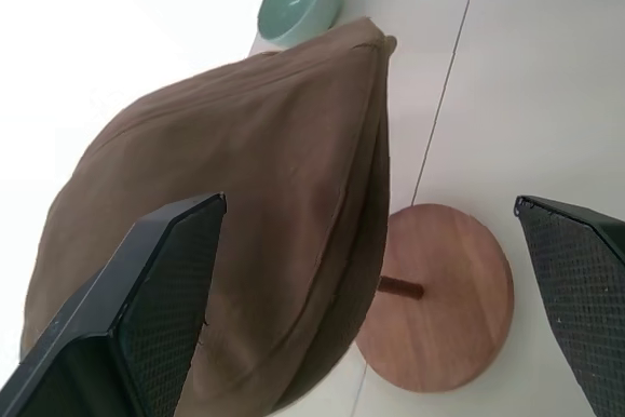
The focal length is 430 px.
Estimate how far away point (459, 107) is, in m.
0.368
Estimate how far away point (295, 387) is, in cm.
10.7
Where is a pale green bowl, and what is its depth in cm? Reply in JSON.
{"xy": [315, 9], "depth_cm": 50.0}
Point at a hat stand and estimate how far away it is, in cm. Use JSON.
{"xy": [435, 327], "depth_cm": 30.9}
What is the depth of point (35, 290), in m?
0.151
